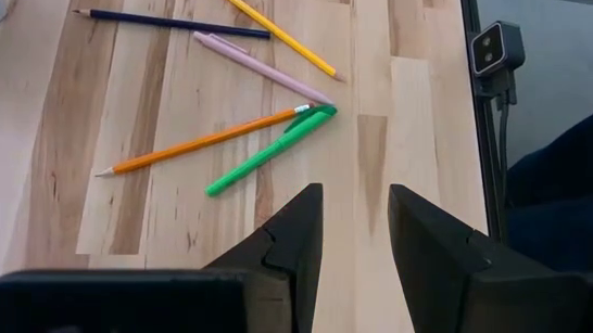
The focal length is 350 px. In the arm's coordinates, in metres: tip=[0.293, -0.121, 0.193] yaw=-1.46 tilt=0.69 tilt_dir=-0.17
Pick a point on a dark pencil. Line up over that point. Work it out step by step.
Dark pencil: at (103, 14)
Going straight down, the gripper lands at: (287, 236)
Error right in the picture ≈ -0.177 m
Error up in the picture ≈ 0.192 m
Picture right, in the arm's axes = (cos(yaw), sin(yaw)) = (cos(-1.46), sin(-1.46)) = (0.111, -0.994)
Picture up, in the arm's axes = (-sin(yaw), cos(yaw)) = (0.994, 0.111)
Move = error right × picture right + error up × picture up = -0.177 × (0.111, -0.994) + 0.192 × (0.994, 0.111) = (0.171, 0.197) m
Goal = tip + move = (0.293, -0.121) + (0.171, 0.197) = (0.464, 0.076) m
Distance to move = √(0.171² + 0.197²) = 0.261 m
Already lined up (within 0.02 m)? 0.261 ≥ 0.02, so no
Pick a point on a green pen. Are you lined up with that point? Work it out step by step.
Green pen: at (313, 117)
Going straight down, the gripper lands at: (287, 236)
Error right in the picture ≈ 0.019 m
Error up in the picture ≈ 0.108 m
Picture right, in the arm's axes = (cos(yaw), sin(yaw)) = (cos(-1.46), sin(-1.46)) = (0.111, -0.994)
Picture up, in the arm's axes = (-sin(yaw), cos(yaw)) = (0.994, 0.111)
Move = error right × picture right + error up × picture up = 0.019 × (0.111, -0.994) + 0.108 × (0.994, 0.111) = (0.109, -0.007) m
Goal = tip + move = (0.293, -0.121) + (0.109, -0.007) = (0.402, -0.128) m
Distance to move = √(0.109² + (-0.007)²) = 0.109 m
Lined up (within 0.02 m)? 0.109 ≥ 0.02, so no
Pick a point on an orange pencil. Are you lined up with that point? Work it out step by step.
Orange pencil: at (133, 164)
Going straight down, the gripper lands at: (287, 236)
Error right in the picture ≈ -0.132 m
Error up in the picture ≈ 0.055 m
Picture right, in the arm's axes = (cos(yaw), sin(yaw)) = (cos(-1.46), sin(-1.46)) = (0.111, -0.994)
Picture up, in the arm's axes = (-sin(yaw), cos(yaw)) = (0.994, 0.111)
Move = error right × picture right + error up × picture up = -0.132 × (0.111, -0.994) + 0.055 × (0.994, 0.111) = (0.040, 0.137) m
Goal = tip + move = (0.293, -0.121) + (0.040, 0.137) = (0.333, 0.016) m
Distance to move = √(0.040² + 0.137²) = 0.143 m
Lined up (within 0.02 m)? 0.143 ≥ 0.02, so no
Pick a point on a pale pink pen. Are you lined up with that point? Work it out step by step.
Pale pink pen: at (214, 41)
Going straight down, the gripper lands at: (287, 236)
Error right in the picture ≈ -0.078 m
Error up in the picture ≈ 0.178 m
Picture right, in the arm's axes = (cos(yaw), sin(yaw)) = (cos(-1.46), sin(-1.46)) = (0.111, -0.994)
Picture up, in the arm's axes = (-sin(yaw), cos(yaw)) = (0.994, 0.111)
Move = error right × picture right + error up × picture up = -0.078 × (0.111, -0.994) + 0.178 × (0.994, 0.111) = (0.168, 0.097) m
Goal = tip + move = (0.293, -0.121) + (0.168, 0.097) = (0.461, -0.024) m
Distance to move = √(0.168² + 0.097²) = 0.194 m
Lined up (within 0.02 m)? 0.194 ≥ 0.02, so no
